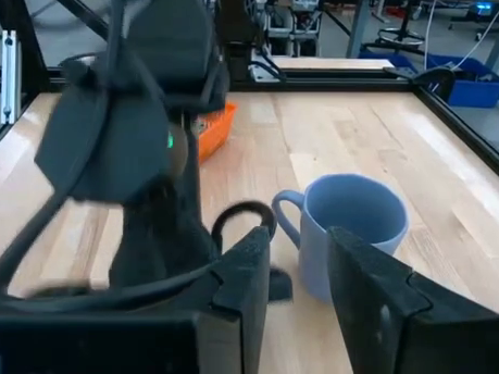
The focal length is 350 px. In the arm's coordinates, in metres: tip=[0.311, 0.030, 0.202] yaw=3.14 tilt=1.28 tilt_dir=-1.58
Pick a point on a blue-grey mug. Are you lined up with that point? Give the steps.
Blue-grey mug: pixel (348, 201)
Spot straight below the gripper: below the picture
Gap right in the picture ≈ 0.075 m
Gap up in the picture ≈ 0.179 m
Picture right, in the arm's axes = (cos(yaw), sin(yaw)) = (cos(3.14), sin(3.14)) = (-1.000, 0.002)
Picture up, in the arm's axes = (-sin(yaw), cos(yaw)) = (-0.002, -1.000)
Move = gap right × picture right + gap up × picture up = 0.075 × (-1.000, 0.002) + 0.179 × (-0.002, -1.000) = (-0.075, -0.179) m
Target = tip + move = (0.311, 0.030) + (-0.075, -0.179) = (0.236, -0.149) m
Distance to move = √((-0.075)² + (-0.179)²) = 0.194 m
Lined up (within 0.02 m)? 0.194 ≥ 0.02, so no
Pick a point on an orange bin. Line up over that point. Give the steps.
Orange bin: pixel (220, 123)
Spot straight below the gripper: below the picture
Gap right in the picture ≈ -0.064 m
Gap up in the picture ≈ 0.355 m
Picture right, in the arm's axes = (cos(yaw), sin(yaw)) = (cos(3.14), sin(3.14)) = (-1.000, 0.002)
Picture up, in the arm's axes = (-sin(yaw), cos(yaw)) = (-0.002, -1.000)
Move = gap right × picture right + gap up × picture up = -0.064 × (-1.000, 0.002) + 0.355 × (-0.002, -1.000) = (0.063, -0.355) m
Target = tip + move = (0.311, 0.030) + (0.063, -0.355) = (0.374, -0.325) m
Distance to move = √(0.063² + (-0.355)²) = 0.361 m
Lined up before moving (within 0.02 m)? 0.361 ≥ 0.02, so no
